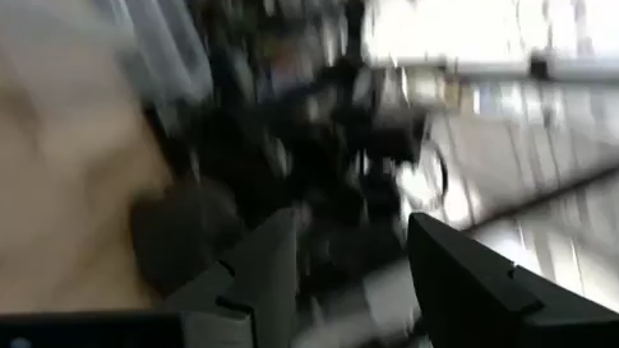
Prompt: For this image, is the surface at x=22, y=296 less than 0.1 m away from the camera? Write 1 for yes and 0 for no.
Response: 0

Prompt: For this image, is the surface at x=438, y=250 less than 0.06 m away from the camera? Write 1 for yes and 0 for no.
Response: 0

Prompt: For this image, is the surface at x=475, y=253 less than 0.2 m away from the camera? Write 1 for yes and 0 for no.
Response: 1

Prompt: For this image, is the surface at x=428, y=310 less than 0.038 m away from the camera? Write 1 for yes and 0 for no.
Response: 0

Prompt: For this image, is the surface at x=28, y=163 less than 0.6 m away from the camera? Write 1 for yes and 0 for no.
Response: 1

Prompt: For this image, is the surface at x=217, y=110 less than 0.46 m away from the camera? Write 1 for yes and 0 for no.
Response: 0

